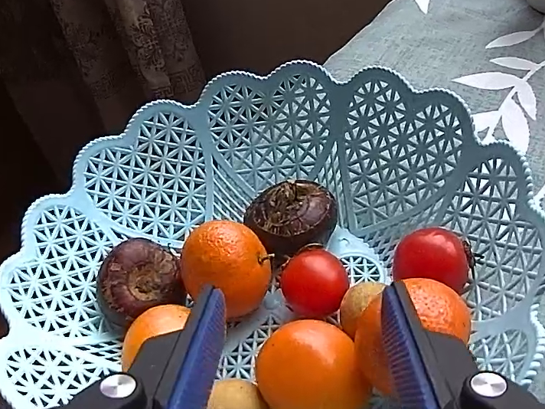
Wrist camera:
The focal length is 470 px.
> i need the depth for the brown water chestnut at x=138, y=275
about 7.5 in
